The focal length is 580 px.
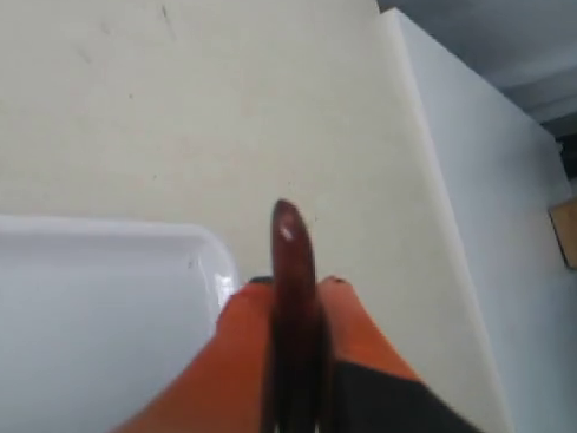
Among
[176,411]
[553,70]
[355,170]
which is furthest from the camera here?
[553,70]

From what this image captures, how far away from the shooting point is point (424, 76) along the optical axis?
2.399ft

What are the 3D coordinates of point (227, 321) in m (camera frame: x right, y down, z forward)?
(-0.010, 0.017, 0.098)

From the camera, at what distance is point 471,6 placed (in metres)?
0.910

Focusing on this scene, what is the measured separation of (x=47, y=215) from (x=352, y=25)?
1.450 feet

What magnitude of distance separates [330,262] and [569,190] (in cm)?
122.2

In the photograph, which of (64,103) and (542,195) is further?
(542,195)

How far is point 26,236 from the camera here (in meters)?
0.215

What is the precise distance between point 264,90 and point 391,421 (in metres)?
0.350

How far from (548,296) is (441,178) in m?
0.382

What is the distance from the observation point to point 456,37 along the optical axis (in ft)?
3.232

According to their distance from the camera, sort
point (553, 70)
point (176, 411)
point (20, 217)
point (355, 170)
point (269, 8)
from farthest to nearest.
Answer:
point (553, 70), point (355, 170), point (269, 8), point (20, 217), point (176, 411)

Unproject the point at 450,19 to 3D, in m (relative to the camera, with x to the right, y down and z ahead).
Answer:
(0.267, -0.325, 0.935)

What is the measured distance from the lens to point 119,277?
9.90 inches

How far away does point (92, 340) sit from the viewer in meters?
0.233

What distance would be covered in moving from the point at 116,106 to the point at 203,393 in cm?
22.9

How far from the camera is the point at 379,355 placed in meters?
0.089

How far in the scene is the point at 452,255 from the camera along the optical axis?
2.168 feet

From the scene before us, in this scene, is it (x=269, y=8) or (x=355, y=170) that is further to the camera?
(x=355, y=170)

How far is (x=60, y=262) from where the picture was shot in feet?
0.753

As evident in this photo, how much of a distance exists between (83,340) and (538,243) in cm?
92.4

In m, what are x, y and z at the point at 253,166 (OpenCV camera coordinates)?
(-0.022, -0.031, 0.365)

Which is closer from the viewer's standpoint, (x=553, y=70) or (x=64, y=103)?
(x=64, y=103)
